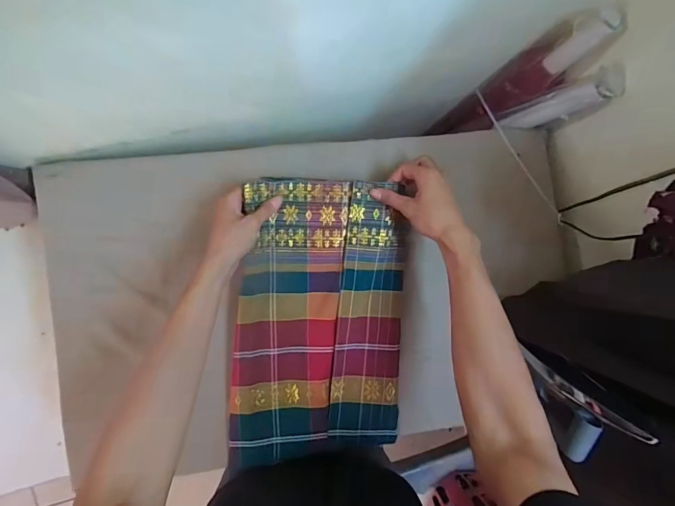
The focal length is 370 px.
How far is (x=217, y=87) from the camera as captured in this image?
499mm

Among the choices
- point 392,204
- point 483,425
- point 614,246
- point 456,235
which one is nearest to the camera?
point 483,425

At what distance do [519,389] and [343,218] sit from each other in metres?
0.315

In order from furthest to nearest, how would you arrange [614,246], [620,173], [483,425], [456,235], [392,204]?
[620,173], [614,246], [392,204], [456,235], [483,425]

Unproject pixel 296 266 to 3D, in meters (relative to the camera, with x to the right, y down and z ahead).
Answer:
(-0.062, 0.020, 0.561)

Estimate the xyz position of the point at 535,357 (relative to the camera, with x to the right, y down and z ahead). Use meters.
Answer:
(0.274, 0.145, 0.519)

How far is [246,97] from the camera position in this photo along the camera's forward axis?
52.7cm

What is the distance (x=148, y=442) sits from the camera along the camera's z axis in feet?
1.142

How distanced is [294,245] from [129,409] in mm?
292

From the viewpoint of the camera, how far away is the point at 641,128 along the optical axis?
62.7 centimetres

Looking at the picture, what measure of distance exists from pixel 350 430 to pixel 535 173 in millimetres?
529

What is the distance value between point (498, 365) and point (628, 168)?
508mm

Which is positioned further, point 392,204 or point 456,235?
point 392,204

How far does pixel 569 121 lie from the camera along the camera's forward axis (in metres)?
0.587

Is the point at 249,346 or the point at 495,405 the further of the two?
the point at 249,346

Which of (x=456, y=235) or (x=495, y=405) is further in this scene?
(x=456, y=235)

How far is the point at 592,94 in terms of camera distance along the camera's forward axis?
1.769 ft

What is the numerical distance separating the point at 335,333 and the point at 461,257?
22.3 centimetres

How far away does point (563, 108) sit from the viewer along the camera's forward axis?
0.576 meters

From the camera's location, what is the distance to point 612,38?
19.66 inches

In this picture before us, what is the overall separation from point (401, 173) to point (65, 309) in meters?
0.533

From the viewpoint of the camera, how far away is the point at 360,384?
577mm

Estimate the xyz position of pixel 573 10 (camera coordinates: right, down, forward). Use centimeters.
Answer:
(30.4, -31.3, 48.3)
